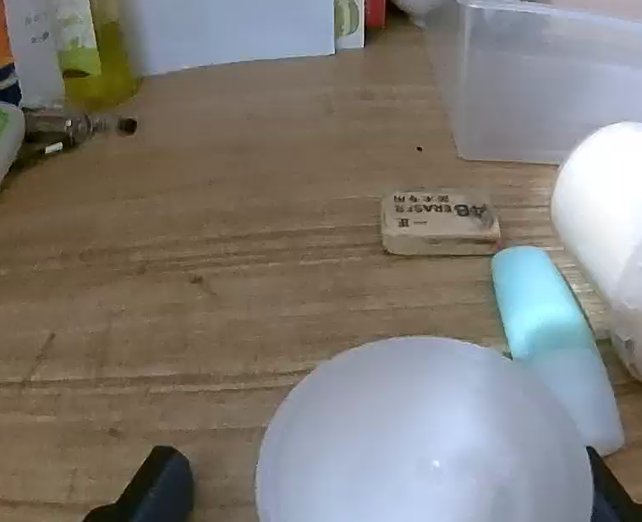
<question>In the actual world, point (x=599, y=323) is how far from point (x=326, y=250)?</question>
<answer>107 mm</answer>
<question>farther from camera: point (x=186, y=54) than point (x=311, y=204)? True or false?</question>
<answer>true</answer>
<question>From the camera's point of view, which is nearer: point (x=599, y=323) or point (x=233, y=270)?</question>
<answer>point (x=599, y=323)</answer>
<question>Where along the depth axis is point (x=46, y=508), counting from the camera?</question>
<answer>130 mm</answer>
